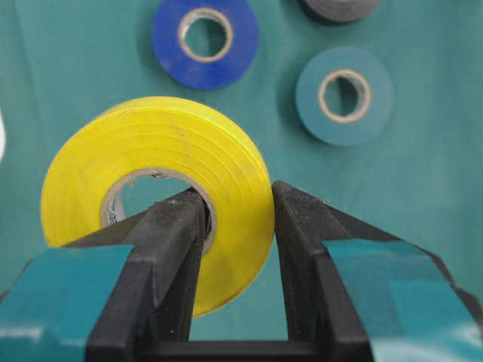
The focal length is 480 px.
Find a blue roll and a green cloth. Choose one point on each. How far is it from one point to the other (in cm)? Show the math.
Blue roll: pixel (215, 72), depth: about 34.1 cm
Green cloth: pixel (76, 58), depth: about 34.9 cm
Offset in the image plane: about 10.2 cm
Depth offset = 34.9 - 34.1 = 0.8 cm
Straight-line distance = sqrt(offset in the image plane^2 + depth offset^2) = sqrt(10.2^2 + 0.8^2) = 10.2 cm
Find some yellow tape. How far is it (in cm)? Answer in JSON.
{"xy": [176, 136], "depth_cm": 13.7}
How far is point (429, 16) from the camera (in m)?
0.36
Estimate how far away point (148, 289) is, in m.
0.08
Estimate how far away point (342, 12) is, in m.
0.34
